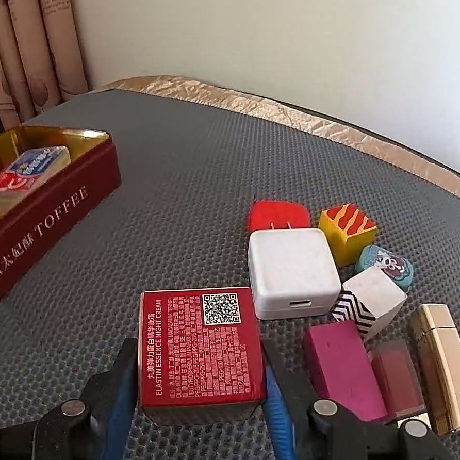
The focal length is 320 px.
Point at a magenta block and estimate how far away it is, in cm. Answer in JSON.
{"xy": [347, 375], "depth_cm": 15.0}
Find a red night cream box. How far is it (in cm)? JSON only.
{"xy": [202, 346], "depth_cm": 10.5}
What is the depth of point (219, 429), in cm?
15.1
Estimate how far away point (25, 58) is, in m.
0.638
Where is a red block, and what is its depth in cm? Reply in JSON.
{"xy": [277, 215], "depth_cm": 23.8}
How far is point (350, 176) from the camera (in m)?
0.314
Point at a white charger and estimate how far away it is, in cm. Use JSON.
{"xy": [290, 272], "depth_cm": 18.5}
